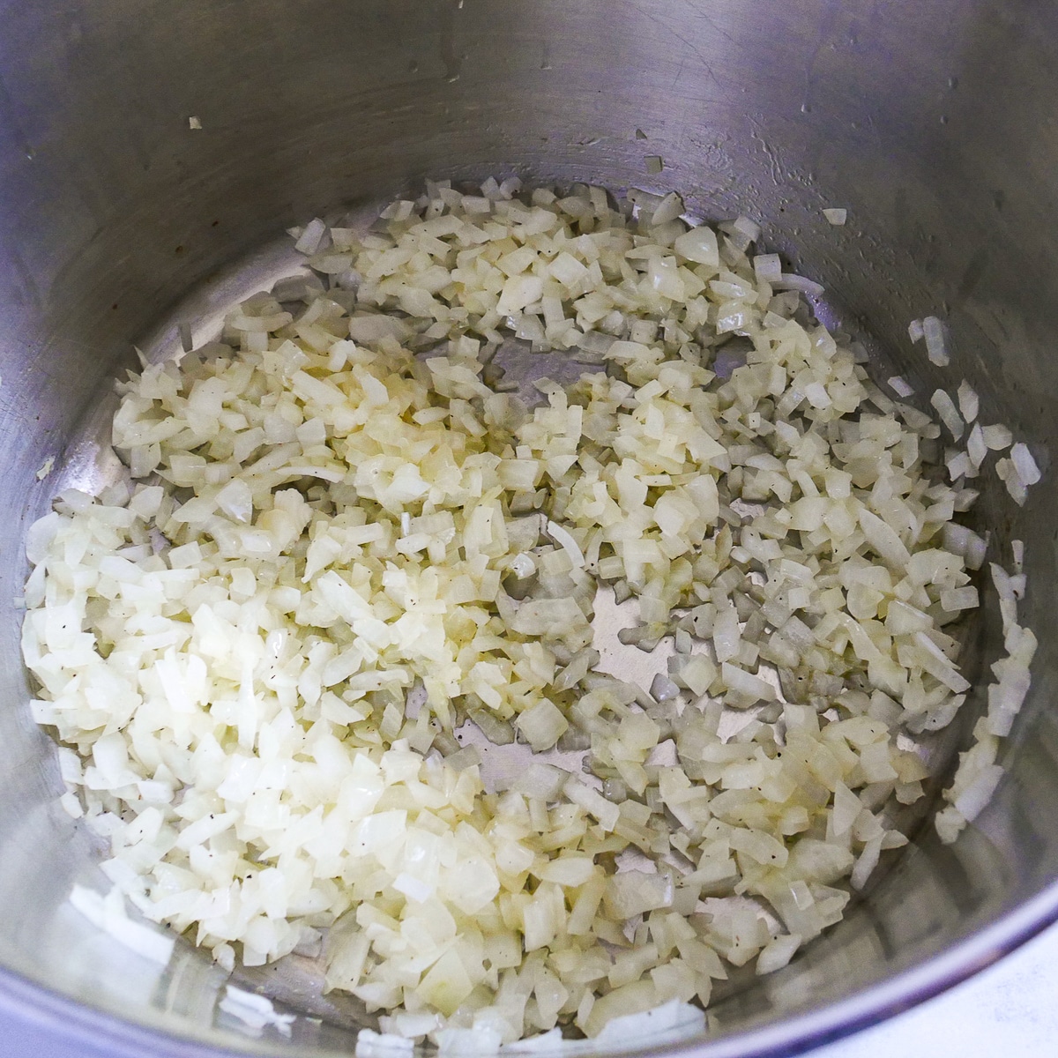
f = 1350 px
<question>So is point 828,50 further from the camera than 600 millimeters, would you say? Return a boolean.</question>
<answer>false</answer>
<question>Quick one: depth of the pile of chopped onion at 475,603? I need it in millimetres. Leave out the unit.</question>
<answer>290</answer>
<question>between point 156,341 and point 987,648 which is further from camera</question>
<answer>point 156,341</answer>
